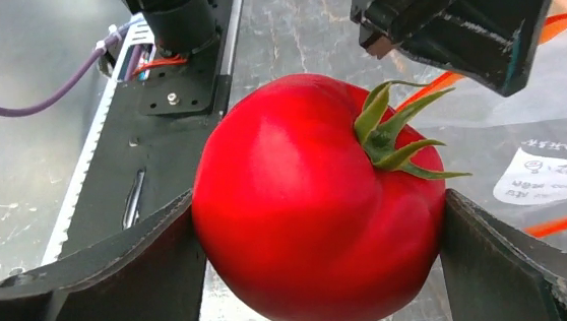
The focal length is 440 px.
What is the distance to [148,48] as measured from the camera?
0.48 meters

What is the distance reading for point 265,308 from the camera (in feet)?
0.39

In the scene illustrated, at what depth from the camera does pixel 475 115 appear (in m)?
0.36

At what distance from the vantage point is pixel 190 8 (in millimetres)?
409

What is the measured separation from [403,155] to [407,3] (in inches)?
2.10

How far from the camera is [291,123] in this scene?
0.11 meters

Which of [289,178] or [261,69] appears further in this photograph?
[261,69]

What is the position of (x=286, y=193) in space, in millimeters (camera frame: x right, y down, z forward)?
(1, 8, 104)

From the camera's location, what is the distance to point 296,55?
1.443 ft

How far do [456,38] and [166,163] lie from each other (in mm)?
283

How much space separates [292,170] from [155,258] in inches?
1.41

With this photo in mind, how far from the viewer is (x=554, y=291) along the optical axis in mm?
66

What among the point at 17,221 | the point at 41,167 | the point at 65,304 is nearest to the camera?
the point at 65,304

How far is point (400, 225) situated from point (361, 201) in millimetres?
15

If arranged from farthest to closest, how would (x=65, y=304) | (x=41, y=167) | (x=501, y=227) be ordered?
(x=41, y=167)
(x=501, y=227)
(x=65, y=304)

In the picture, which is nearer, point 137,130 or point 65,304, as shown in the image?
point 65,304

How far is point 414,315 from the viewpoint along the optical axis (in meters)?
0.29

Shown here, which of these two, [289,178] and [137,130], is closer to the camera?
[289,178]

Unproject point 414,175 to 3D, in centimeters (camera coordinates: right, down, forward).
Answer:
(3.7, 0.4, 12.1)

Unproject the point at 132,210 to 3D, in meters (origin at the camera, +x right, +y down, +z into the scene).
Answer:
(-0.121, 0.040, 0.370)

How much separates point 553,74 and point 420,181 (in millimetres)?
329

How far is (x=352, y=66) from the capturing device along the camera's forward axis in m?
0.42

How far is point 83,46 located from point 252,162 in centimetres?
46.9
